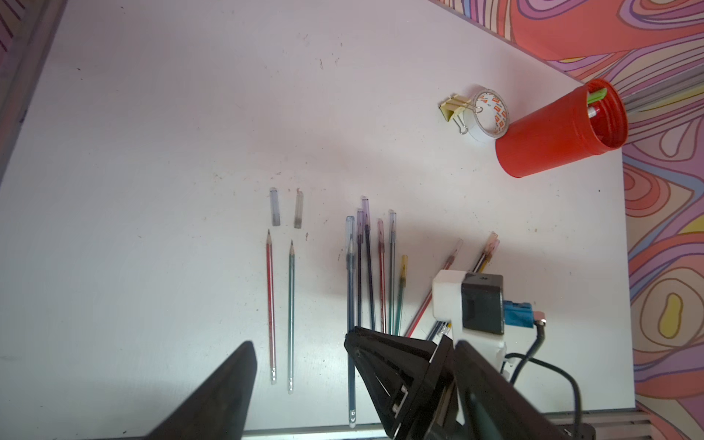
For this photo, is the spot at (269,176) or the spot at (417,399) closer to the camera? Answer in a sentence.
I'd say the spot at (417,399).
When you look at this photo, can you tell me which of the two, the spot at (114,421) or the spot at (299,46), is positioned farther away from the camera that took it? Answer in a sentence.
I think the spot at (299,46).
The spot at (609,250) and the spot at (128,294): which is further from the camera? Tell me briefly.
Looks like the spot at (609,250).
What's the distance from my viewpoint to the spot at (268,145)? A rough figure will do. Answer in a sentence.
That's 356 millimetres.
